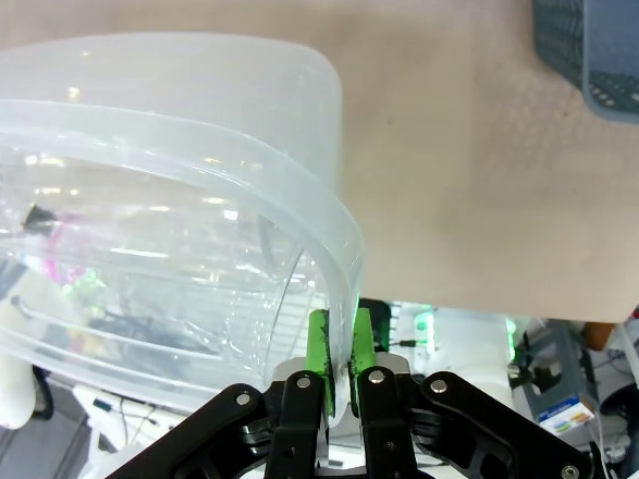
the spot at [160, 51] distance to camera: 32 cm
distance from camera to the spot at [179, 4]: 31 cm
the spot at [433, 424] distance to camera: 10 cm
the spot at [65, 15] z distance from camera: 32 cm
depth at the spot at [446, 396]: 10 cm
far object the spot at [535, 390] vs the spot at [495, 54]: the spot at [535, 390]
